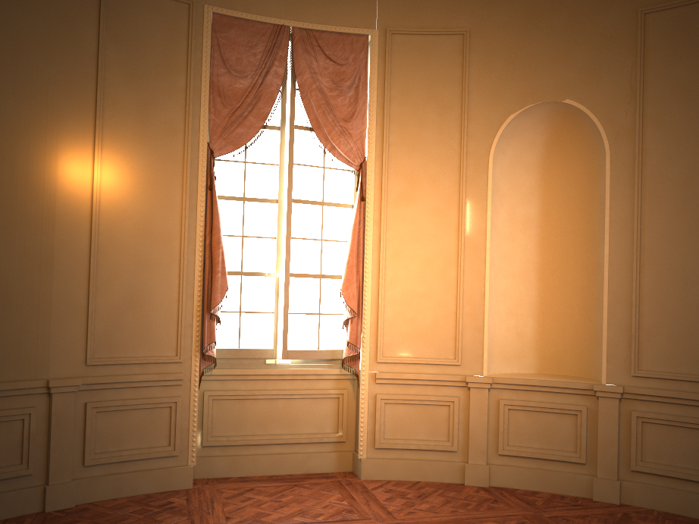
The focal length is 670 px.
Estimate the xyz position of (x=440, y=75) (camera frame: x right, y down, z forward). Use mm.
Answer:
(765, -1570, 5687)

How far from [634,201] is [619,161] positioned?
0.35 meters

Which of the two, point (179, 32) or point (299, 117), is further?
point (299, 117)

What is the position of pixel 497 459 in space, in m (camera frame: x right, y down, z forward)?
(1.21, 1.61, 5.40)

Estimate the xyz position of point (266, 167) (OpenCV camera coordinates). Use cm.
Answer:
(-70, -80, 574)

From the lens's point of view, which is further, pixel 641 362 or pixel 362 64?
pixel 362 64

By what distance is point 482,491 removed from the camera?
5212 mm

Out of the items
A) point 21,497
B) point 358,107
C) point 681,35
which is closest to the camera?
point 21,497

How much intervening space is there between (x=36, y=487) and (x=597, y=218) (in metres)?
4.63

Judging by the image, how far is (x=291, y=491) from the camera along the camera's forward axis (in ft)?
16.9

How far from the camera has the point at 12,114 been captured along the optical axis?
14.9 feet

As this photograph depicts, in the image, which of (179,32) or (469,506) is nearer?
(469,506)

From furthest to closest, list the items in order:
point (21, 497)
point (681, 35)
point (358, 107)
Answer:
point (358, 107), point (681, 35), point (21, 497)

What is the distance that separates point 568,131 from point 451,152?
1025 millimetres

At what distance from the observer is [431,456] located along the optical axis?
552 cm

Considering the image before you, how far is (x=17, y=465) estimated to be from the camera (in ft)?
14.8

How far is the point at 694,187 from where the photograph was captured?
4817 mm

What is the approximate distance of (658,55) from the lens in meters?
5.04

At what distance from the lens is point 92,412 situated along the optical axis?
483 cm

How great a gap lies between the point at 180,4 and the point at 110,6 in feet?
1.77

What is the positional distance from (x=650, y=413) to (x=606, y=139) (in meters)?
2.13

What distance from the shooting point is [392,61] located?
5.72 metres

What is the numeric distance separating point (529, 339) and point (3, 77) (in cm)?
443
